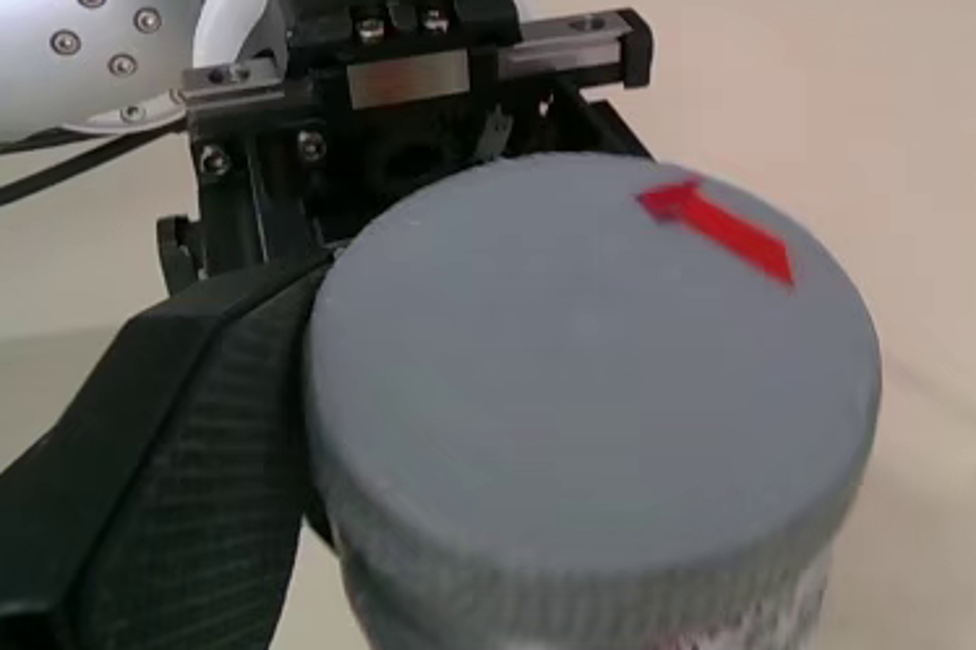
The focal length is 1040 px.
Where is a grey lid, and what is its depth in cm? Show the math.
Position in the image: (591, 429)
Endpoints: (309, 396), (878, 396)
Apparent size = 878 − 309 = 569 px
Real size ≈ 4.6 cm
Depth = focal length × real size / apparent size = 1040 × 4.6 / 569 = 8.4 cm
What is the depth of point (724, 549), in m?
0.073
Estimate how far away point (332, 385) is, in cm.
7.9
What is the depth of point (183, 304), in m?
0.076
